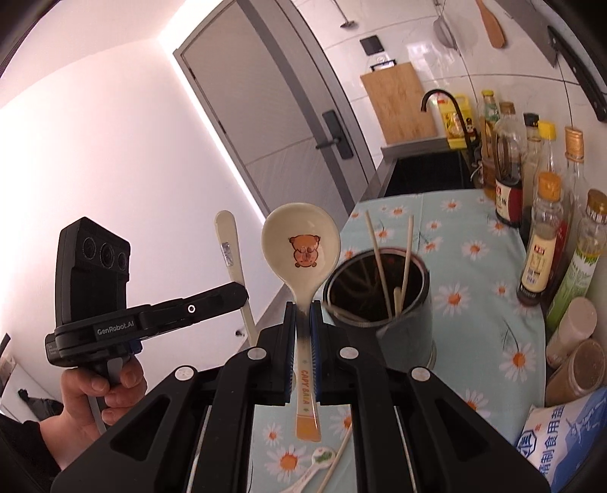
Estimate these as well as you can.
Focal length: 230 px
[request] 90 centimeters: is the surface at [170, 283] farther than that from the camera? Yes or no?
[reply] yes
[request] Relative to the camera, is the surface at [259, 104] nearer than the surface at [363, 247]? Yes or no?
[reply] no
[request] Do you think the surface at [457, 362] or the surface at [179, 101] is closer to the camera? Tell me briefly.
[reply] That's the surface at [457, 362].
[request] Which of the two, the surface at [441, 176] or the surface at [249, 123], is further from the camera? Tell me briefly.
[reply] The surface at [249, 123].
[request] Between the surface at [170, 283] and the surface at [363, 247], how far is it? Use centimetres. A rough figure will do. Tell me briefly.
[reply] Somewhere around 119 centimeters.
